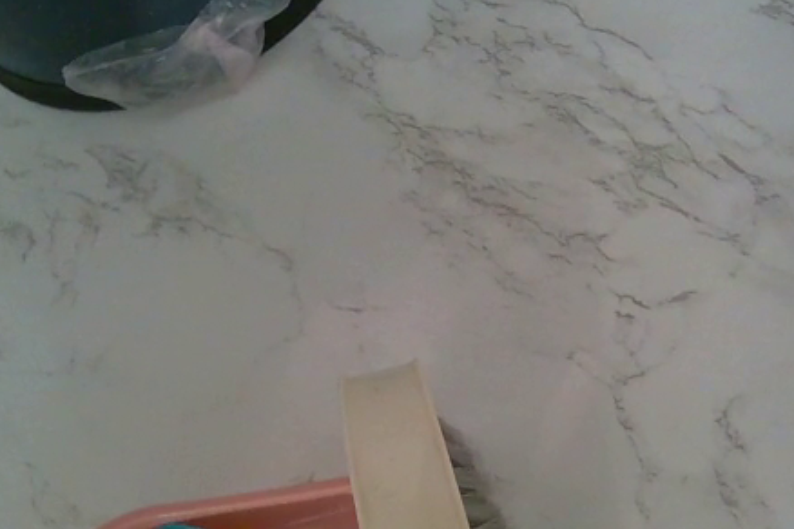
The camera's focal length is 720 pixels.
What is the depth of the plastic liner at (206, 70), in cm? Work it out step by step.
Actual size ~ 3.3 cm
Edge pixels: (187, 26), (218, 97)
Apparent size = sqrt((218 - 187)**2 + (97 - 26)**2) = 77 px
Distance from the camera = focal length * actual size / apparent size = 720 * 3.3 / 77 = 30.9 cm
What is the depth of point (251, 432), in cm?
27.0
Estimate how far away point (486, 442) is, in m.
0.253
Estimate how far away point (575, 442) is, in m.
0.247
